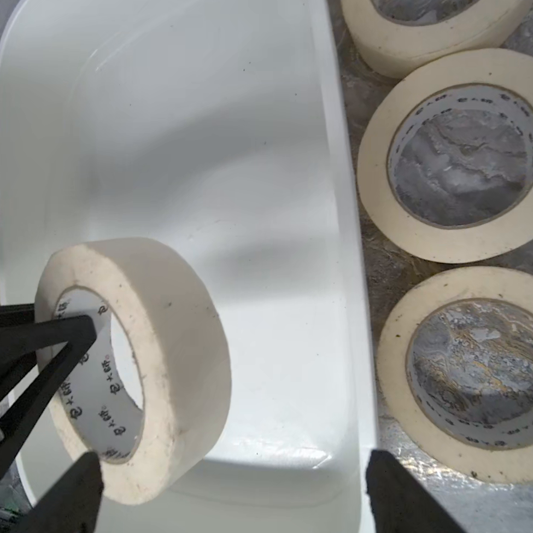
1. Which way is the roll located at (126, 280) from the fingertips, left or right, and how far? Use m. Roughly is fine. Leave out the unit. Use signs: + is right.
-0.05
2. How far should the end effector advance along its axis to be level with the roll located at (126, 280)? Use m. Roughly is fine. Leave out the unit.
0.07
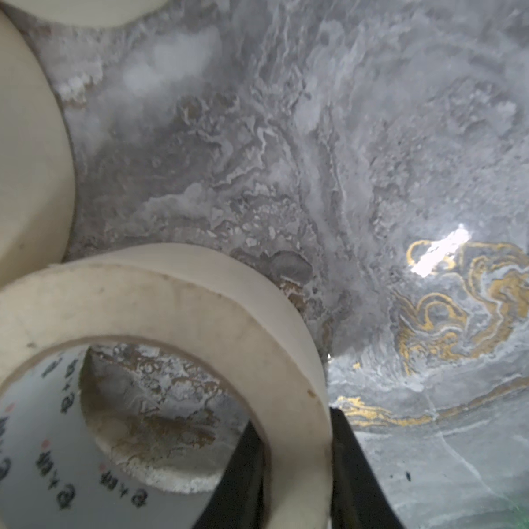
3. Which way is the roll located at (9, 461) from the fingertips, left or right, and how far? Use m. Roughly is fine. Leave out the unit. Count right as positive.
-0.09
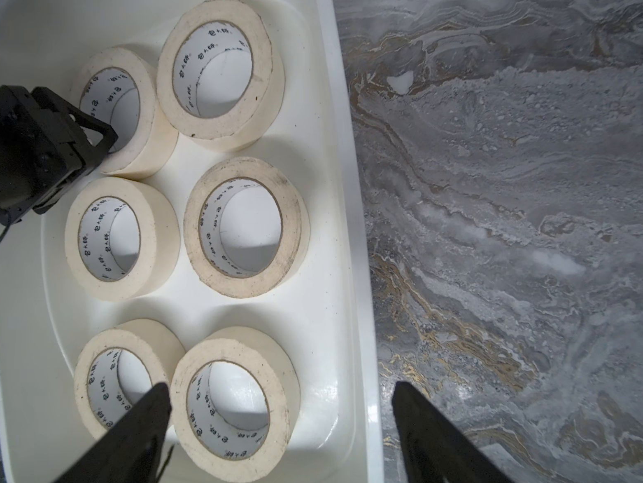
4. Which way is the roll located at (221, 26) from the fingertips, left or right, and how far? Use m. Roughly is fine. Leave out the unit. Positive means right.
-0.06
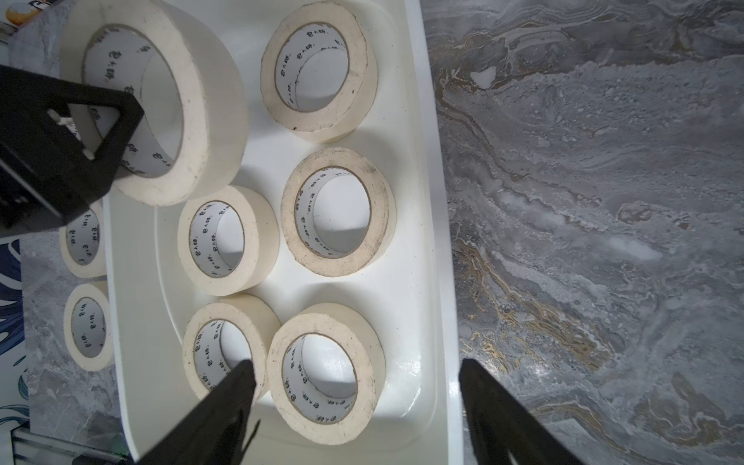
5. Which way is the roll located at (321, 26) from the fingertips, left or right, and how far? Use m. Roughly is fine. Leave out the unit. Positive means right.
-0.04
